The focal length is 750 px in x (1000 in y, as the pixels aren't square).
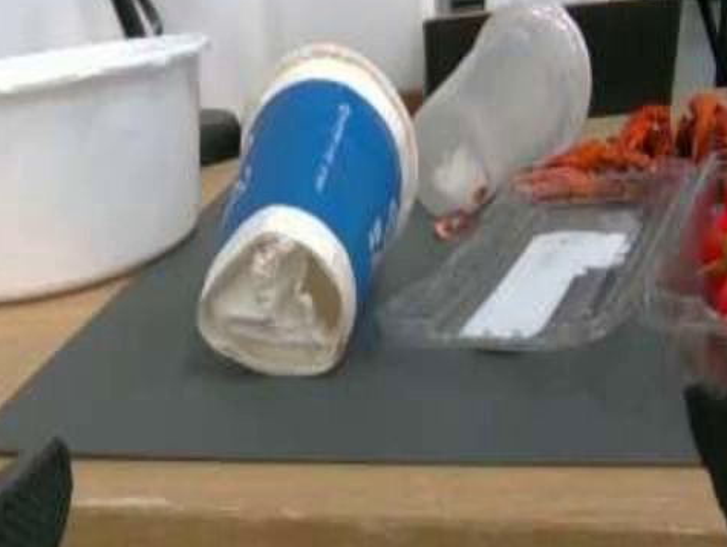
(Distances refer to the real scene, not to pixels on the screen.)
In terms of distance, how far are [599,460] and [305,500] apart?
0.093 meters

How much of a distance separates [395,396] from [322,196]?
67 mm

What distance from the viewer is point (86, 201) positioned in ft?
1.342

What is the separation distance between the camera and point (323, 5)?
815 millimetres

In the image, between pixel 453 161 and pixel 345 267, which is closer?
pixel 345 267

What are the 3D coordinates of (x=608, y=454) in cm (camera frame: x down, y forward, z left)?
(4.3, 23.9, -7.7)

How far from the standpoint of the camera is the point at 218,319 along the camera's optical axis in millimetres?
303

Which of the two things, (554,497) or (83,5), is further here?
(83,5)

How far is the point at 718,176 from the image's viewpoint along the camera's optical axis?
0.393 metres

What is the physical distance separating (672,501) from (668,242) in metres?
0.106

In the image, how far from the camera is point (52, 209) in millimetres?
401

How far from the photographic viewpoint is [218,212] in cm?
54.2

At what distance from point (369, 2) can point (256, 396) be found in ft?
1.876

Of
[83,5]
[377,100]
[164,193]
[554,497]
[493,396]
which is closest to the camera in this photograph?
[554,497]

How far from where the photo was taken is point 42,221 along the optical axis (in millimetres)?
401

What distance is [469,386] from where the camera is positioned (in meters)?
0.285

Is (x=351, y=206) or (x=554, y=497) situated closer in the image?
(x=554, y=497)

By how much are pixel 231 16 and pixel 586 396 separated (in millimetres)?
687

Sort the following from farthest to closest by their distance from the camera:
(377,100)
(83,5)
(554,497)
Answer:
1. (83,5)
2. (377,100)
3. (554,497)

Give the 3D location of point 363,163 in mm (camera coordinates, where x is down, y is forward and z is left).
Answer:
(-35, 331, 1)

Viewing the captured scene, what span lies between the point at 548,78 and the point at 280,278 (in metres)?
0.295

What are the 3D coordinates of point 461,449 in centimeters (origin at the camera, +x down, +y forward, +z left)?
(4.4, 25.0, -3.3)

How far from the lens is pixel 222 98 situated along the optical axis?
88.8 cm
